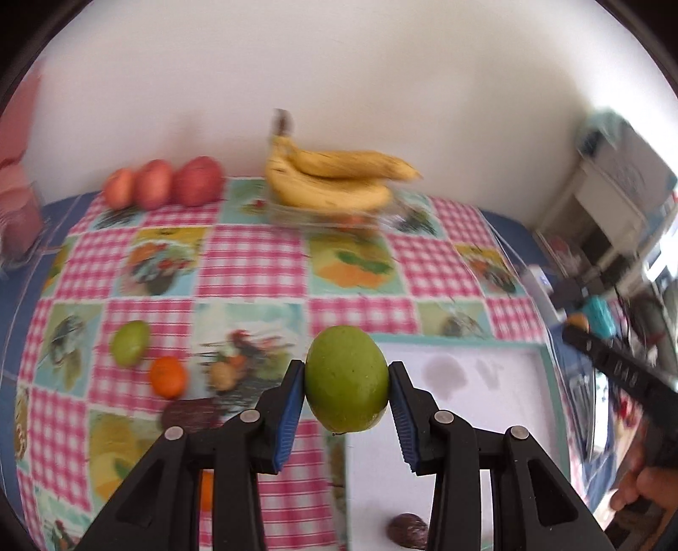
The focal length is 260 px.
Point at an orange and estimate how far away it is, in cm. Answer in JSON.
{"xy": [168, 376], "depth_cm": 17.1}
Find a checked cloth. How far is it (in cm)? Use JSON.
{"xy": [254, 263], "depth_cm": 28.1}
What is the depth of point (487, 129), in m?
0.36
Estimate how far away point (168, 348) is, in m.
0.21
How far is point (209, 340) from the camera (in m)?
0.23
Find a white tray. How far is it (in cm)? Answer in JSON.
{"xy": [487, 407], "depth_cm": 24.3}
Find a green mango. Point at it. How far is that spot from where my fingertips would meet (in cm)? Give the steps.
Where the fingertips would meet: at (342, 366), depth ≈ 13.1 cm
Green mango: at (346, 378), depth ≈ 9.9 cm
Ahead = object depth − fingertip depth = 9.9 − 13.1 = -3.2 cm
Right of the fingertips ≈ 0.2 cm
Down from the fingertips ≈ -0.3 cm
Distance = √(ahead² + right² + down²) = √((-3.2)² + 0.2² + (-0.3)²) = 3.2 cm
